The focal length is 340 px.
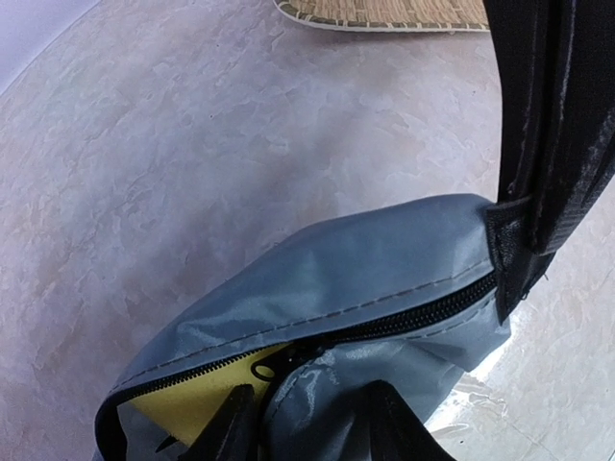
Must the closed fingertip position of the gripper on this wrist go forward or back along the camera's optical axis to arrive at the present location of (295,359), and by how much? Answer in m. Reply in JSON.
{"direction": "back", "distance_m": 0.017}

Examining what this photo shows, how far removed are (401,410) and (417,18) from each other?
11.45 inches

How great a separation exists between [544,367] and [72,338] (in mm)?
326

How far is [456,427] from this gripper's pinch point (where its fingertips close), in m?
0.14

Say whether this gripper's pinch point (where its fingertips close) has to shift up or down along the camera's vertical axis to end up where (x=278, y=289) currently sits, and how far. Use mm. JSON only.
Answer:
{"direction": "up", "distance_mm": 38}

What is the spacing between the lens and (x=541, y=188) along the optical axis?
0.188 feet

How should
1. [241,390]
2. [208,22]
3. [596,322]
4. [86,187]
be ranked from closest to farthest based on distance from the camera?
[241,390] < [596,322] < [86,187] < [208,22]

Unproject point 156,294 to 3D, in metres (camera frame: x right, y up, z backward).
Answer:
(-0.098, -0.040, -0.200)

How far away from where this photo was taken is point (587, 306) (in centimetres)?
18.4

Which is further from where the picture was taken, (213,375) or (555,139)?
(213,375)

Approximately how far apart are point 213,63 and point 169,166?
99 mm

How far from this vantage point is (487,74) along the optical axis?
24.1cm

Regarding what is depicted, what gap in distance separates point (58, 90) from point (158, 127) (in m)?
0.16

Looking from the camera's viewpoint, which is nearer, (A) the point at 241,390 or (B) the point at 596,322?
(A) the point at 241,390

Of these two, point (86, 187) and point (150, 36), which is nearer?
point (86, 187)

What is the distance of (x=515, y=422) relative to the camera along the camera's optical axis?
16.7cm

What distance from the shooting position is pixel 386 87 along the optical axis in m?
0.24

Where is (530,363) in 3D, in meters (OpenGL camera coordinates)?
(0.145, -0.086, -0.177)

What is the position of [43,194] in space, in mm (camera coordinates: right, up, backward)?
(-225, 31, -227)

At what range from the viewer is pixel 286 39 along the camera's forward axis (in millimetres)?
255

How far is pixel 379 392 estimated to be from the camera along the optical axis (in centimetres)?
7.9

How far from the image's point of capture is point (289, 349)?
7.8 centimetres

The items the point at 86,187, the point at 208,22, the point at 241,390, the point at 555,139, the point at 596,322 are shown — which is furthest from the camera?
the point at 208,22

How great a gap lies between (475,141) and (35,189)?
0.36 m

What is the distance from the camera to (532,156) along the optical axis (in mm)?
56

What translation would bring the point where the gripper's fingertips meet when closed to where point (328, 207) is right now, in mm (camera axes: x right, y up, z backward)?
(11, 65, -118)

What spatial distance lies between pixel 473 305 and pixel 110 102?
304 millimetres
